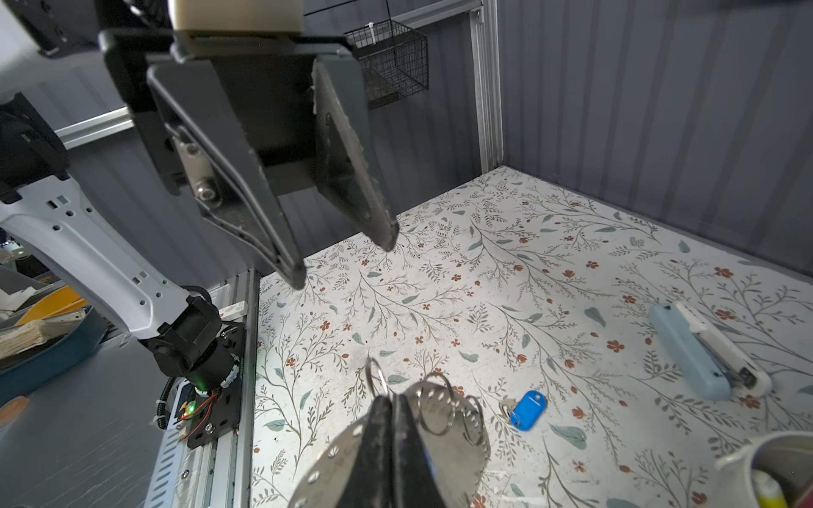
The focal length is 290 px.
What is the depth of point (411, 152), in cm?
76.7
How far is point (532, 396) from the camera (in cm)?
32.9
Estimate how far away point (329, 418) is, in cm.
38.0
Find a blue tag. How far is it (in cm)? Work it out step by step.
Pixel: (529, 409)
Endpoints: (516, 427), (541, 394)
Span in pixels = sqrt((541 - 516)^2 + (427 - 394)^2) = 41 px
Actual span ≈ 4.7 cm
Depth = focal length * actual span / span in pixels = 290 * 4.7 / 41 = 33.2 cm
